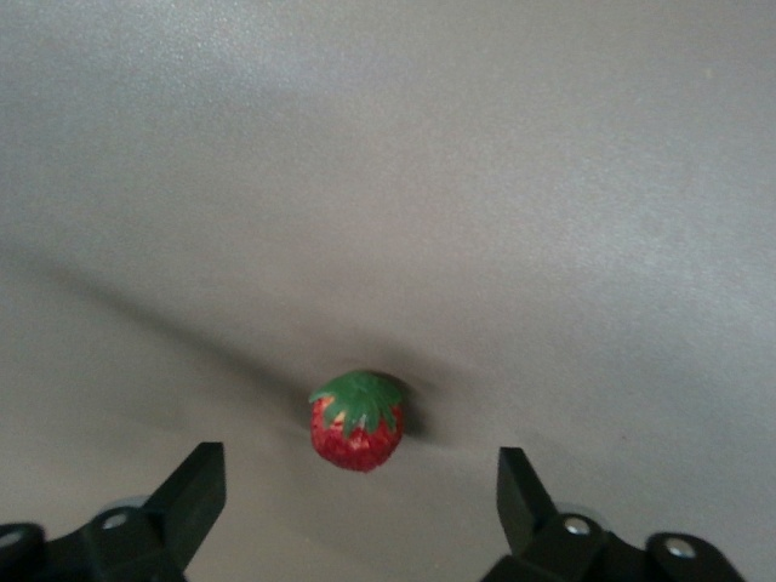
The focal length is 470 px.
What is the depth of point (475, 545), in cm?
18.3
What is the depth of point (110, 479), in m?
0.177
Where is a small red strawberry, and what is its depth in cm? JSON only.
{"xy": [357, 427], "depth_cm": 14.7}
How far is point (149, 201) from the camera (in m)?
0.153
